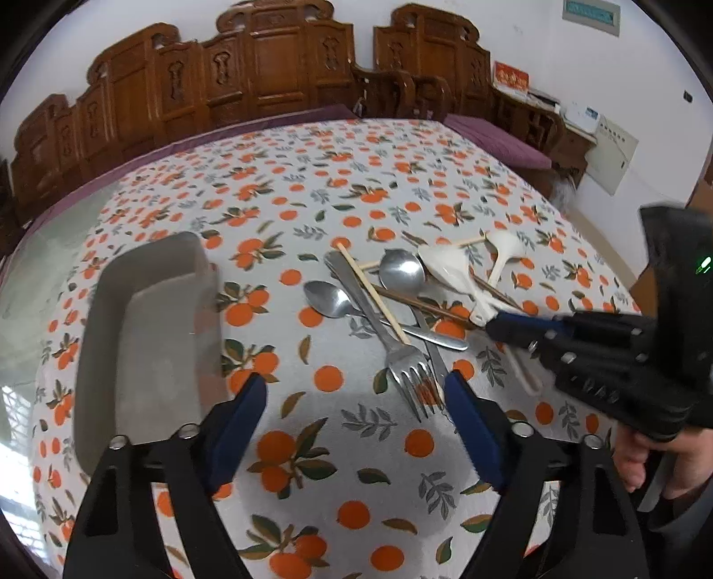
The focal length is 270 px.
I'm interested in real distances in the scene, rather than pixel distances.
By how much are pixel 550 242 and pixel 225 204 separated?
470 mm

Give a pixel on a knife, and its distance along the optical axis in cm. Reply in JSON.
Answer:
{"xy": [439, 341], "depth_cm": 21.7}

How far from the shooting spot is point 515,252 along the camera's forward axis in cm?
27.3

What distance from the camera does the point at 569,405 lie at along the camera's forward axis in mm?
181

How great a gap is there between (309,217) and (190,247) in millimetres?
144

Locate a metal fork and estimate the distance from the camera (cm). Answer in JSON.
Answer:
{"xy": [406, 364], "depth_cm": 20.5}

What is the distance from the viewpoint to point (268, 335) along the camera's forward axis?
0.217 metres

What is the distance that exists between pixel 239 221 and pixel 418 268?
220 mm

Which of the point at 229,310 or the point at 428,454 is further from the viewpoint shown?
the point at 229,310

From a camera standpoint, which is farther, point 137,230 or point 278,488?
point 137,230

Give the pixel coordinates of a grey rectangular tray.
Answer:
[95, 307]

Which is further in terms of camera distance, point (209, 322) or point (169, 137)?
point (169, 137)

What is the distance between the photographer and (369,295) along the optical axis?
0.246 metres

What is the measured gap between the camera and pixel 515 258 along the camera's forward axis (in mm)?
290

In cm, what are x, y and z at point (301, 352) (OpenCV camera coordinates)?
(-4.2, 3.9, 20.9)

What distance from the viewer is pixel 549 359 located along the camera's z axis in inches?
4.77

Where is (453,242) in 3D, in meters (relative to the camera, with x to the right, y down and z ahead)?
(0.113, -0.070, 0.297)

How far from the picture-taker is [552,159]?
92.7cm

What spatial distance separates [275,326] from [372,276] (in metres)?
0.102

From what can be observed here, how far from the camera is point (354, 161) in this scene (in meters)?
0.414
